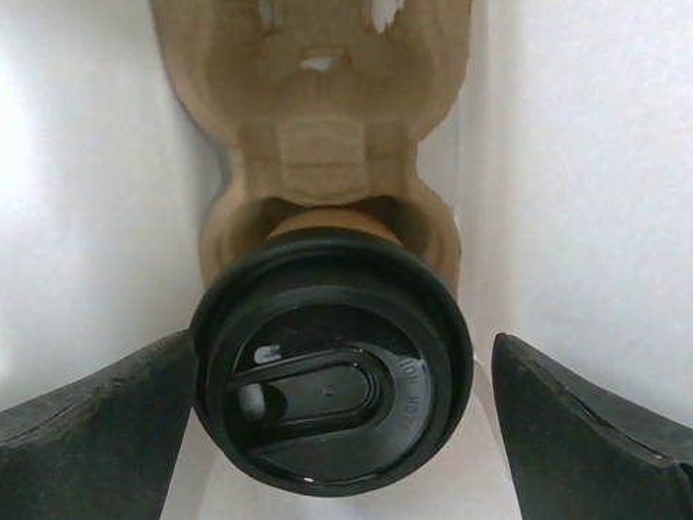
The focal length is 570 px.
Q1. Distance of the point at x=36, y=466 from the lens? Report lengths in centimeters. Leave out the unit.
A1. 8.1

Q2. Q: distance between the point at x=561, y=395 and the point at x=276, y=276? Report lengths in centimeters. Leave out the unit.
A2. 6.7

Q3. Which one is closer to the lens, the point at x=561, y=395 or the point at x=382, y=474, in this image?
A3. point at x=561, y=395

Q4. The point at x=276, y=276: how much farther than the point at x=570, y=387? Report lengths in centimeters. Leave out the unit.
A4. 2.8

Q5. What's the 3D distance the point at x=25, y=473 to the point at x=382, y=474? Report lengths in centimeters. Leave out the unit.
A5. 8.3

Q6. For this image, determine the depth of the point at x=25, y=473. Report lengths in centimeters. Leave out the unit.
A6. 7.8

Q7. In this image, is the point at x=474, y=513 over 10 centimetres away from the camera? (yes/no)
A7. Yes

Q8. Give me the direct distance from the point at x=474, y=513 to the point at x=570, y=387. Report lengths in centimeters. Leave out the unit.
A8. 9.7

